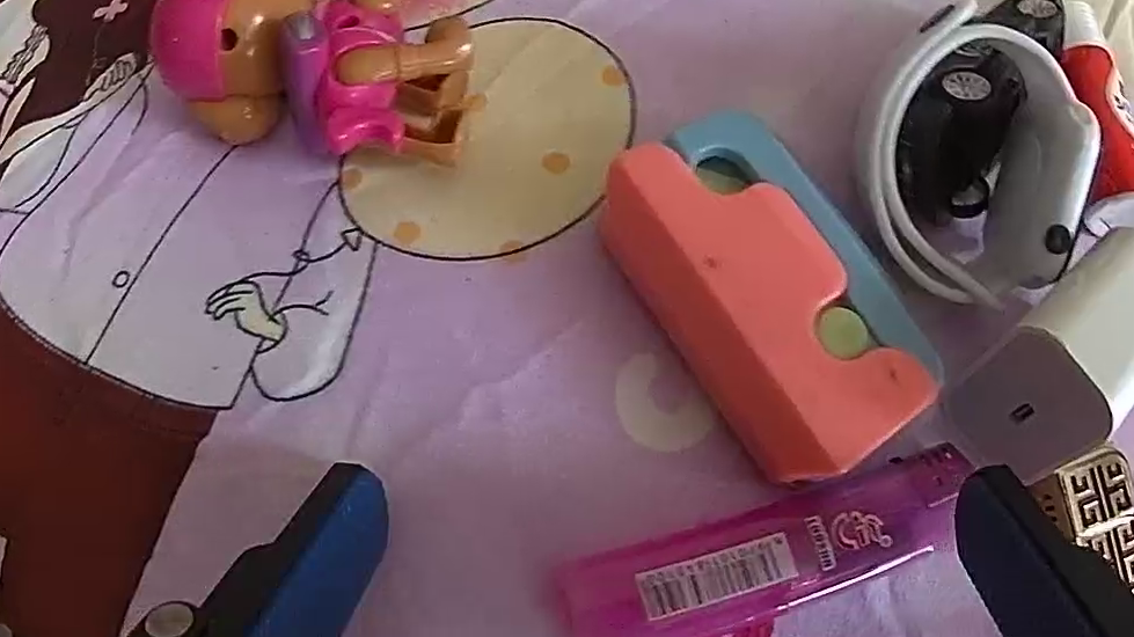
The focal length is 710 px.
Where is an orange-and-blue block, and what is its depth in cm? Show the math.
Position in the image: (769, 317)
Edges: (661, 142), (876, 449)
Size in the image = √((876 − 661)² + (449 − 142)²) = 375 px
True size ≈ 6.7 cm
Depth = focal length × true size ÷ size in the image = 710 × 6.7 ÷ 375 = 12.7 cm
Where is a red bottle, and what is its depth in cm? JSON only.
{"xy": [1117, 138], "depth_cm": 15.1}
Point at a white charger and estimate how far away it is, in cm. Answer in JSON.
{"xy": [1076, 364], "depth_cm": 10.4}
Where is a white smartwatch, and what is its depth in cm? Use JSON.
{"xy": [1051, 180], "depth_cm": 12.3}
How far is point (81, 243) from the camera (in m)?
0.122
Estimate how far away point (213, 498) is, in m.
0.108
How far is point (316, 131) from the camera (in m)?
0.123
